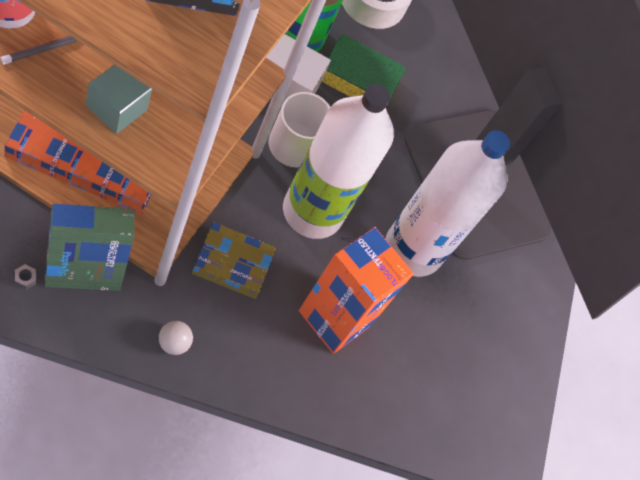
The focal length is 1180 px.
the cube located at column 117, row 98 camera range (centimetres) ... 134
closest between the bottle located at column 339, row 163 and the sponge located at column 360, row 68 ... bottle
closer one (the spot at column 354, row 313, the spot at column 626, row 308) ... spot at column 354, row 313
